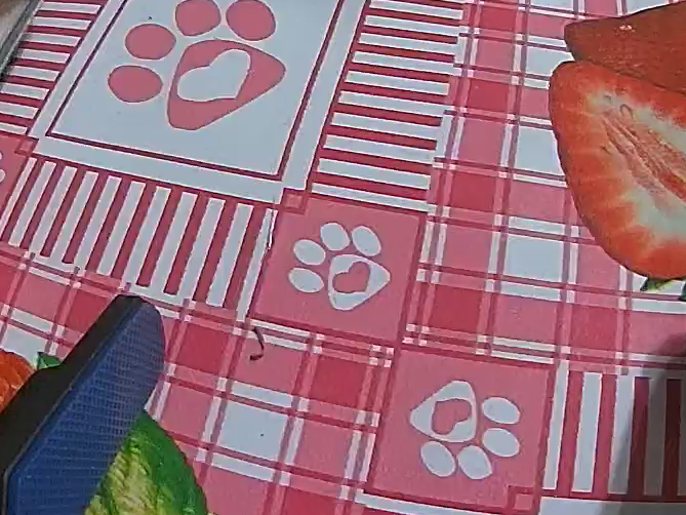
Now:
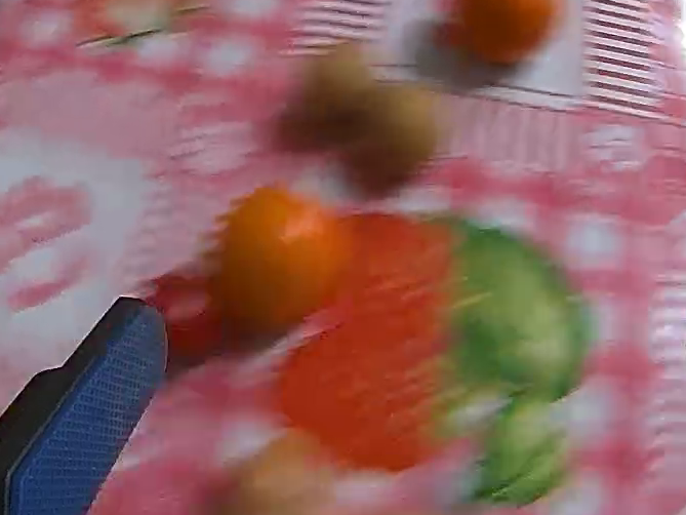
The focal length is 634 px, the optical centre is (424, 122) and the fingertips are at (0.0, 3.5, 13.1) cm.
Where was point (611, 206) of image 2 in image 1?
[303, 383]
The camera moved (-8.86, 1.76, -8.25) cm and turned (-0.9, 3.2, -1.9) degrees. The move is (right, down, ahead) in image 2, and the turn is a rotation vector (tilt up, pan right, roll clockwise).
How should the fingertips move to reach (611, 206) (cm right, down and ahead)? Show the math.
Same point in image 1: (303, 383)
Lens distortion: large, but it has little effect on this depth
Corrected for the turn = (303, 383) rotated by (0.9, -3.2, 1.9) degrees = (258, 370)
Disparity in x = 258 - 611 = -353 px
Pixels from centre = 258 - 424 = -166 px
Depth = (focal length · move right - pixels from centre · move ahead) / disparity = (634 · (-8.86) - (-166) · (-8.25)) / (-353) = (-5617.24 - 1369.5) / (-353) = -6986.74 / (-353) = 19.8 cm
Right of the camera ≈ 6.1 cm
Down from the camera ≈ 2.7 cm
Offset = (right, down, depth) - fingertips = (6.1, 2.7, 19.8) - (0.0, 3.5, 13.1) = (6.1, -0.8, 6.7) cm
Between the fingers? no
